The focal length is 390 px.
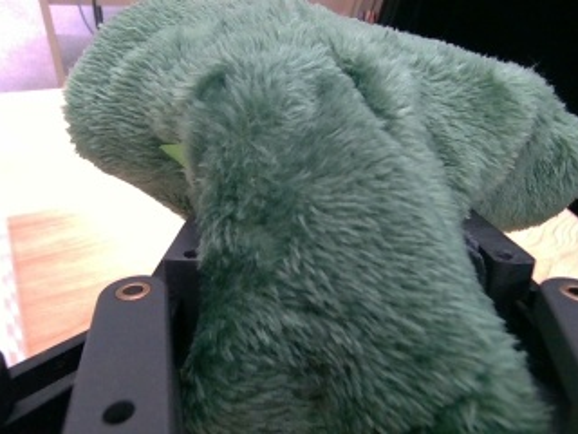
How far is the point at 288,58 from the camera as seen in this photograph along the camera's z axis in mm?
77

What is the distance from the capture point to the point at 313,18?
0.087 metres

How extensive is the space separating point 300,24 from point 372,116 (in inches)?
1.14

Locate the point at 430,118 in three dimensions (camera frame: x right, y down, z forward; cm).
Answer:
(2.9, -2.0, 8.0)

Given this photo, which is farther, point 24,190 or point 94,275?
point 24,190

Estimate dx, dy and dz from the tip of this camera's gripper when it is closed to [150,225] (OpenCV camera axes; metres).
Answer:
(-0.110, -0.002, 0.170)

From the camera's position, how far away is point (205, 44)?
0.275 ft

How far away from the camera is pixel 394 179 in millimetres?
67

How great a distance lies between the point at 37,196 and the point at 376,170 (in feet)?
0.948

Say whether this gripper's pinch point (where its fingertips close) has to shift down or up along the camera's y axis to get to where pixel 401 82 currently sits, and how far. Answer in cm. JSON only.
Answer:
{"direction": "up", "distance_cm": 3.4}

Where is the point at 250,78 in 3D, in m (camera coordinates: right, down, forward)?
(-0.007, -0.026, 0.075)

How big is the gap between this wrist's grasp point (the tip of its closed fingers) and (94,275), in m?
0.191

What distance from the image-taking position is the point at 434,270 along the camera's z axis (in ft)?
0.199

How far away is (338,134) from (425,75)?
0.028 metres

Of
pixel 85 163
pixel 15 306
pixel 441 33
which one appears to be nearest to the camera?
pixel 15 306

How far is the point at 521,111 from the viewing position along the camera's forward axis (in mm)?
83

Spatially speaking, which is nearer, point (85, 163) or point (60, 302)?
point (60, 302)

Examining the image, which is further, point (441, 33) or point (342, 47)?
point (441, 33)

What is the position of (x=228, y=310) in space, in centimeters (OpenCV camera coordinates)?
(-1.0, 1.6, 6.8)

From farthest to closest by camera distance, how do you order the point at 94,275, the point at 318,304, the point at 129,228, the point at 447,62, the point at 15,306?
the point at 129,228 > the point at 94,275 > the point at 15,306 > the point at 447,62 > the point at 318,304

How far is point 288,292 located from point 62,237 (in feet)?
0.815

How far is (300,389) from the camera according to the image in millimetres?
63

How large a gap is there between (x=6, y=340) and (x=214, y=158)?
0.208 m

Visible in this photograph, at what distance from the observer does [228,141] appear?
7.3 centimetres

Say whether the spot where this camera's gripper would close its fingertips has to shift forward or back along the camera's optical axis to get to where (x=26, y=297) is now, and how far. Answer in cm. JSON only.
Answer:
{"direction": "forward", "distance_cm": 11.4}

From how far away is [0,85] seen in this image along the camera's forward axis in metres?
1.362
